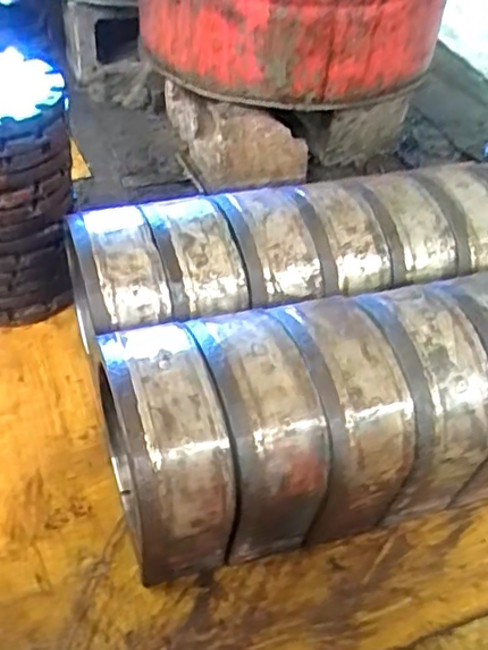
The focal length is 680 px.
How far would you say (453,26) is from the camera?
6.344 ft

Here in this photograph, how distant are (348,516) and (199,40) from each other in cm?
78.2

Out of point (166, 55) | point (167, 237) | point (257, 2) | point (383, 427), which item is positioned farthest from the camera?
point (166, 55)

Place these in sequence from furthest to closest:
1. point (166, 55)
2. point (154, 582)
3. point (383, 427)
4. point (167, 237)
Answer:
1. point (166, 55)
2. point (167, 237)
3. point (154, 582)
4. point (383, 427)

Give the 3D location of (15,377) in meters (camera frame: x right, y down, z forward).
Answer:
(-0.315, 0.072, 0.920)

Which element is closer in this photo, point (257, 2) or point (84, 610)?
point (84, 610)

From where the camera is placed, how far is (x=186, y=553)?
0.679 metres

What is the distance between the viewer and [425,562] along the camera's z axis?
768 millimetres

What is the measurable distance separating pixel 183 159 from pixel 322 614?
92.5 cm

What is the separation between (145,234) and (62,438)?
0.935 ft

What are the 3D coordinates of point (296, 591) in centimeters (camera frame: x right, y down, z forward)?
(5.8, 29.4, 73.2)

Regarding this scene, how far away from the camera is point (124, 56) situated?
1537mm

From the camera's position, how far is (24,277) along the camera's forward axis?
0.977m

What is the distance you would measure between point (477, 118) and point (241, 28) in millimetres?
684

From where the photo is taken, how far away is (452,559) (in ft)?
2.532

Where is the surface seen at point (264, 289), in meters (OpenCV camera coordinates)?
(0.024, -0.040, 0.803)

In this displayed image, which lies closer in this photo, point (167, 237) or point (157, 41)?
point (167, 237)

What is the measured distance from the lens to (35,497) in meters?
0.793

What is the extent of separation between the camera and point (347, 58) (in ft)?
3.614

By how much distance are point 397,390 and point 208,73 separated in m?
0.733

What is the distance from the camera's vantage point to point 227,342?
0.682 meters

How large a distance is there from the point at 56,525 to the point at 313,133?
914mm

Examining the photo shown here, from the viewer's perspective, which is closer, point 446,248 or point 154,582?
point 154,582
